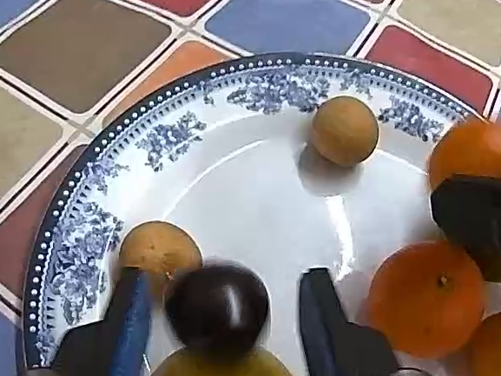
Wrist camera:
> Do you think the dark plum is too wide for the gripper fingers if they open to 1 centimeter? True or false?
True.
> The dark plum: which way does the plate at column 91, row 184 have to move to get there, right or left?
Right.
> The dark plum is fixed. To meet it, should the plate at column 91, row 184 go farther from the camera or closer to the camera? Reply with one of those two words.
Closer.
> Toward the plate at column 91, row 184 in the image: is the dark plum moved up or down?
Up.
